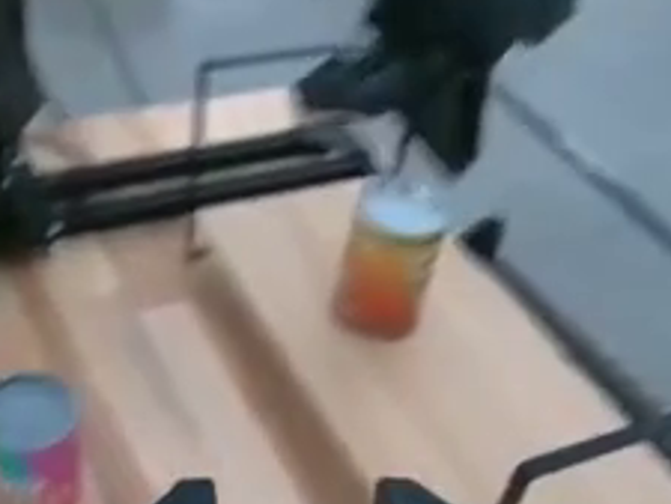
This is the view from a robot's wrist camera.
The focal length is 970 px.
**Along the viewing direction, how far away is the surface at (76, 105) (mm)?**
2623 millimetres

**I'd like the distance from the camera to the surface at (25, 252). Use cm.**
81.4 centimetres

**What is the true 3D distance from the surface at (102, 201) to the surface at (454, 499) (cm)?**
43.1 centimetres

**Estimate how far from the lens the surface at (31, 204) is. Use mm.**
813 millimetres

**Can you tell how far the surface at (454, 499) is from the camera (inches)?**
24.6 inches

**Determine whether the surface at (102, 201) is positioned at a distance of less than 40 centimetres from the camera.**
No

